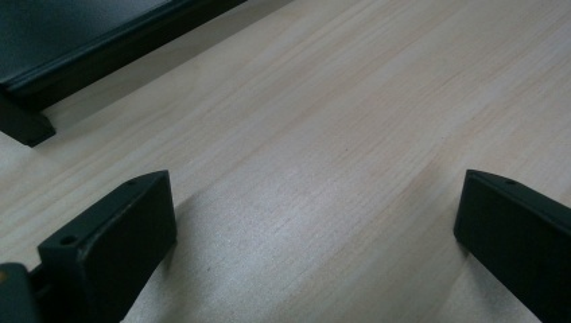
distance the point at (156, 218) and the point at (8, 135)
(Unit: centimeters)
~9.9 cm
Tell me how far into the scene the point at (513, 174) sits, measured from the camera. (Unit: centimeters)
~12.6 cm
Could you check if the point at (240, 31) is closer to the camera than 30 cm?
yes
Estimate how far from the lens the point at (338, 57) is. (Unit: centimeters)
~15.0 cm
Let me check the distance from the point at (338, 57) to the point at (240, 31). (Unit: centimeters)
~5.6 cm
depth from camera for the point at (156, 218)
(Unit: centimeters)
~8.1 cm
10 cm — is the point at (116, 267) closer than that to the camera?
yes
